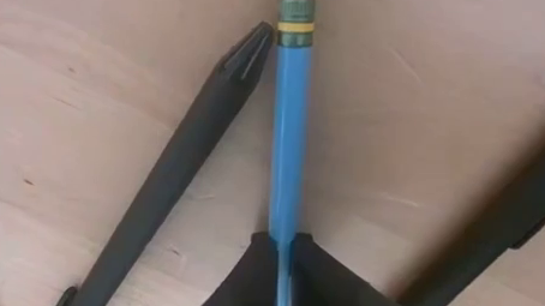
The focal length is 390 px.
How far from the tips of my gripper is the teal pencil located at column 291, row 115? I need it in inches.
1.6
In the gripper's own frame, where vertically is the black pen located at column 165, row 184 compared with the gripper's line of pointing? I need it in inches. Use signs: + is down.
-0.8
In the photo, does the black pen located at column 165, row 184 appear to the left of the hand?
Yes
